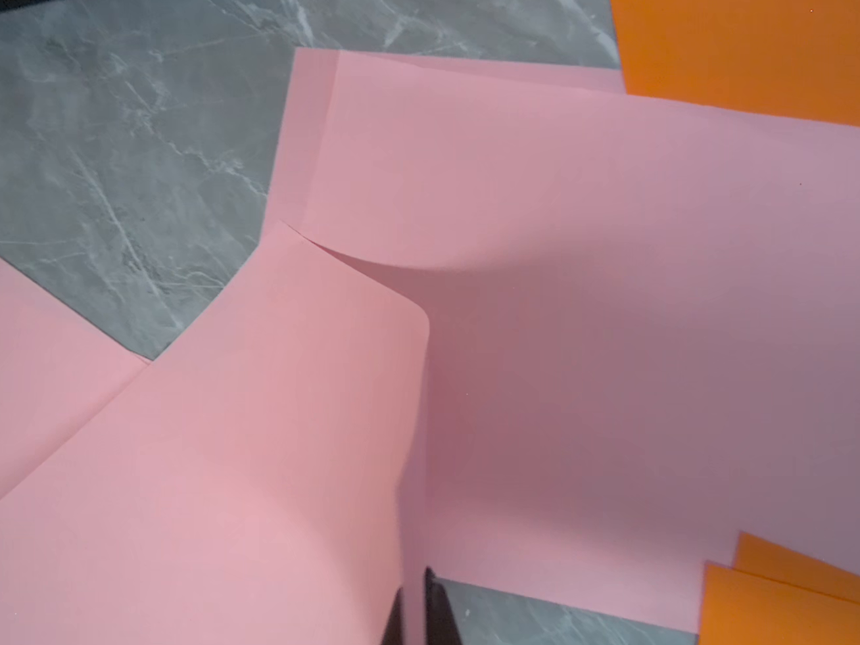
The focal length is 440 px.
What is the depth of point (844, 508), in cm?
17.3
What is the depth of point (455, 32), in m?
0.223
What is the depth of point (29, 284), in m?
0.206
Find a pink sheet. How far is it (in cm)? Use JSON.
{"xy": [708, 290], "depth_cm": 19.2}
